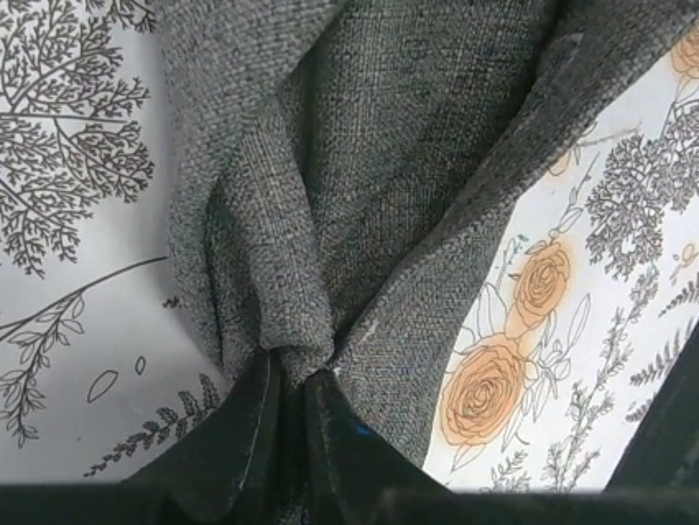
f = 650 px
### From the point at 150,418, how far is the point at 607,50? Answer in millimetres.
120 mm.

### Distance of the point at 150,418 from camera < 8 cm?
Nope.

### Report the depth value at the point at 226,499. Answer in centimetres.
7.0 cm.

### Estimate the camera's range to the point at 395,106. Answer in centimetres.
13.0 cm.

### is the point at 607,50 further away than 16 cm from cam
Nope.

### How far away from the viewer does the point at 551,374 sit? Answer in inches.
9.4 in.

